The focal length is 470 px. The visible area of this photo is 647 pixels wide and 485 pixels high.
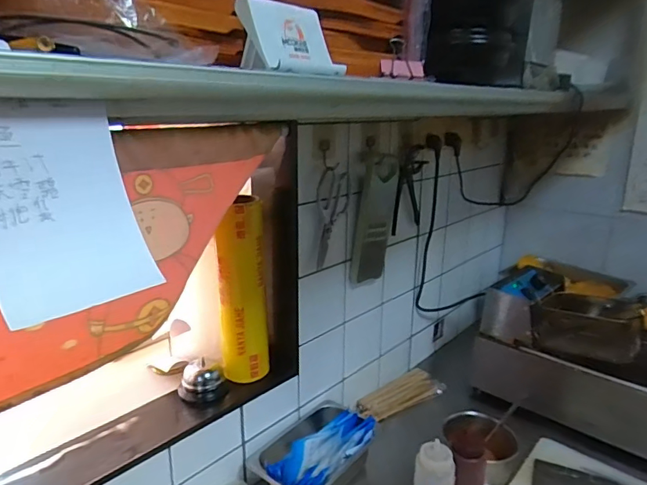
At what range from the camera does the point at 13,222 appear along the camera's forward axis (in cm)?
23.8

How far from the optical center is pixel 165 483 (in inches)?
30.70

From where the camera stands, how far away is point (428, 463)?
81.0 centimetres

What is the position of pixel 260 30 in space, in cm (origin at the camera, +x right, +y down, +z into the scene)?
(-5.4, -18.3, 40.1)

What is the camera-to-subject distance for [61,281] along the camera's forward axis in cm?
24.2

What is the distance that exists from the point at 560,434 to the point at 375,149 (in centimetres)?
77.4

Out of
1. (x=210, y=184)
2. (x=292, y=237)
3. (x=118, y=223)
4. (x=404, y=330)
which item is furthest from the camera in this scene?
(x=404, y=330)

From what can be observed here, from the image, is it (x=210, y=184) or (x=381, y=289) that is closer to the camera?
(x=210, y=184)

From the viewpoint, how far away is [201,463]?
2.731 ft

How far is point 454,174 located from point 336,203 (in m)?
0.475

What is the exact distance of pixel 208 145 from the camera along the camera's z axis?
0.729m

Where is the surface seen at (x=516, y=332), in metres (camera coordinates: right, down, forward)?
(0.472, 0.221, 1.140)

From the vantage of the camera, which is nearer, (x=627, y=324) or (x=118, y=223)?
(x=118, y=223)

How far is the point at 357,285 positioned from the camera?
3.451ft

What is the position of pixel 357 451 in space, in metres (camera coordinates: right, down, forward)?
(0.066, 0.408, 0.908)

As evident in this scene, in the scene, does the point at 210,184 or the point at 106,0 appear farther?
the point at 210,184

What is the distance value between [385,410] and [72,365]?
2.415 ft

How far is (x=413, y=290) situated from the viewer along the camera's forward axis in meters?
1.265

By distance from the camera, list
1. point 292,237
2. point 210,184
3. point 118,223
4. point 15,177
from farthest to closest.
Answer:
point 292,237 > point 210,184 > point 118,223 > point 15,177

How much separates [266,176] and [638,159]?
3.576 feet

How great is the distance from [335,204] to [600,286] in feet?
3.339

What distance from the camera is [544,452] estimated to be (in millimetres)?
998

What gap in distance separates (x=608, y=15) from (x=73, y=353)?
4.180 ft
